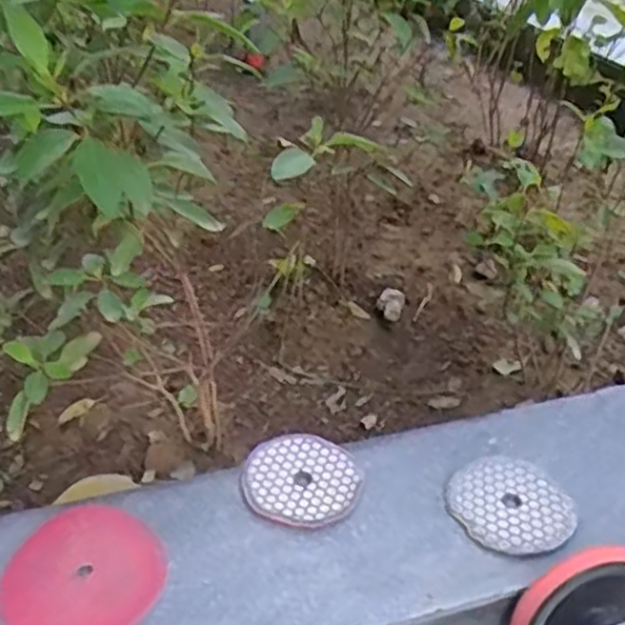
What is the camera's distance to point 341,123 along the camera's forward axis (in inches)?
55.95

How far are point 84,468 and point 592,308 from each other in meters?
0.587

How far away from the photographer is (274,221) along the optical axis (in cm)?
103.7

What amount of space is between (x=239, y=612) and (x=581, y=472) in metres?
0.266

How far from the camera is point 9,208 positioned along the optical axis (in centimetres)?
57.8

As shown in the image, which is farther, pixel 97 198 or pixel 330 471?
pixel 330 471

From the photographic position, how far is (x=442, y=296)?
891 mm

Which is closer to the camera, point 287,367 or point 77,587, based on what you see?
point 77,587

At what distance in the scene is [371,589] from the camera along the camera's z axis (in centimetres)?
46.6

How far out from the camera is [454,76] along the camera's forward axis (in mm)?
1460

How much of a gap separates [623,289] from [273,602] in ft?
2.108

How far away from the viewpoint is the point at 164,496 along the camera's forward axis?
525mm

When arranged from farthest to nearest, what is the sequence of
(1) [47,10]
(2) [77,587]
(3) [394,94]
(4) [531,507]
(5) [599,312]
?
(3) [394,94] → (5) [599,312] → (1) [47,10] → (4) [531,507] → (2) [77,587]

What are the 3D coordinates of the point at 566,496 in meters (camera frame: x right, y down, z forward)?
(0.178, 0.129, 0.528)

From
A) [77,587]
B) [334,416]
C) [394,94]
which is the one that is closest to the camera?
[77,587]

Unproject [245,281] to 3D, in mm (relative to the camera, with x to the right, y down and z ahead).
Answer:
(-84, -39, 937)

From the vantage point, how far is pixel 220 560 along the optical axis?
48.4 cm

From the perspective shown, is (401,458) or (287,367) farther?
(287,367)

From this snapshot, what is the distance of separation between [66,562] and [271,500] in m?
0.137

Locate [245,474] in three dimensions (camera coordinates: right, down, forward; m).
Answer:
(-0.048, 0.116, 0.535)

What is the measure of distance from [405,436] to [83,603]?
0.259 meters

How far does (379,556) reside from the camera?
0.486 meters

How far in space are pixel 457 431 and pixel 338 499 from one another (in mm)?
121
